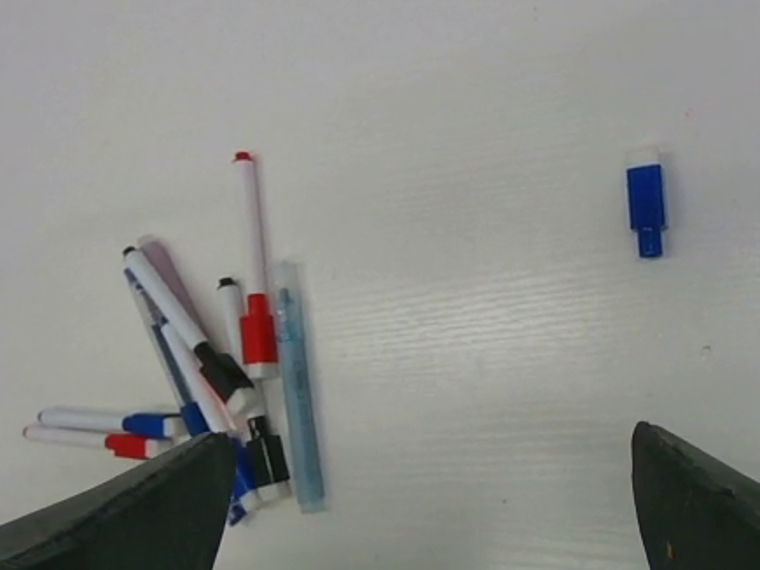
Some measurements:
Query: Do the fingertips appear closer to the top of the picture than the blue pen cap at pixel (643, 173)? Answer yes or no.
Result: no
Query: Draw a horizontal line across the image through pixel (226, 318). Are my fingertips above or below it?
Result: below
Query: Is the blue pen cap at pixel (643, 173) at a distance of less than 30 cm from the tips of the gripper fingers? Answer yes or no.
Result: yes
